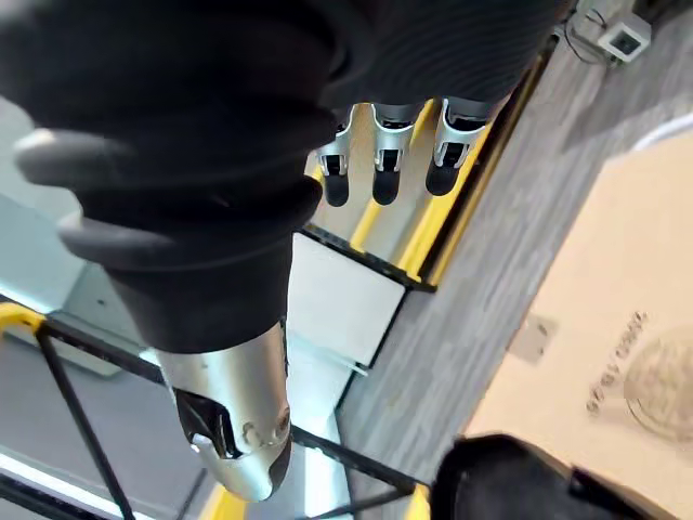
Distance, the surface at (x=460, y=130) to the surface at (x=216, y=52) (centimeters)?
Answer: 11.4cm
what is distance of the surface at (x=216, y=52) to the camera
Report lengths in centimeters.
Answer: 4.1cm
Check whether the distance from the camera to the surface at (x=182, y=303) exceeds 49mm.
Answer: Yes
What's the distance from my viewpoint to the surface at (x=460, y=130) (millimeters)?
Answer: 131mm
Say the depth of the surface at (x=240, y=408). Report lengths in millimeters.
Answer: 83mm
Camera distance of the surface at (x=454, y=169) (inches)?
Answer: 6.7in
